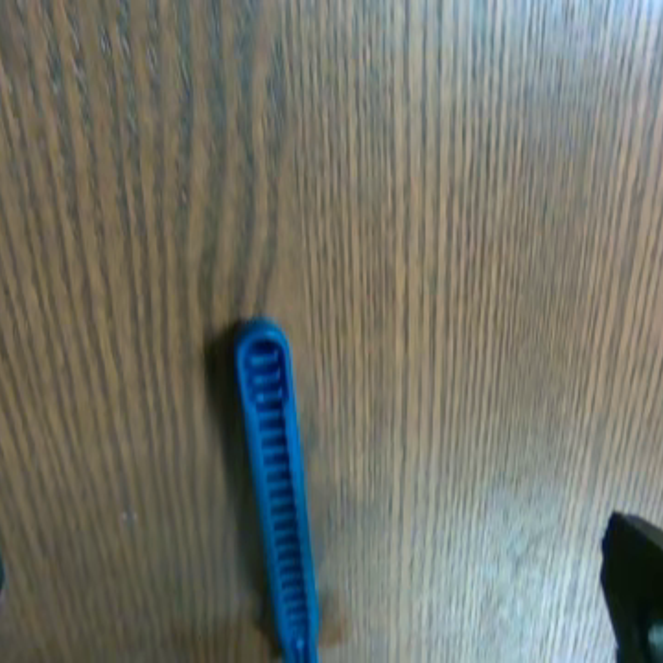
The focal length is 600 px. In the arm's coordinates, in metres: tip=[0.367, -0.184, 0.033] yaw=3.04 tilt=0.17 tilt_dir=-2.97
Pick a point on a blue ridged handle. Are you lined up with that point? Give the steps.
Blue ridged handle: at (262, 343)
Where the gripper would land: (261, 437)
Error right in the picture ≈ 0.001 m
Error up in the picture ≈ 0.020 m
Picture right, in the arm's axes = (cos(yaw), sin(yaw)) = (cos(3.04), sin(3.04)) = (-0.995, 0.101)
Picture up, in the arm's axes = (-sin(yaw), cos(yaw)) = (-0.101, -0.995)
Move = error right × picture right + error up × picture up = 0.001 × (-0.995, 0.101) + 0.020 × (-0.101, -0.995) = (-0.003, -0.020) m
New position = tip + move = (0.367, -0.184) + (-0.003, -0.020) = (0.364, -0.204) m
Distance to move = √((-0.003)² + (-0.020)²) = 0.02022 m
Lined up (within 0.02 m)? 0.02022 ≥ 0.02, so no
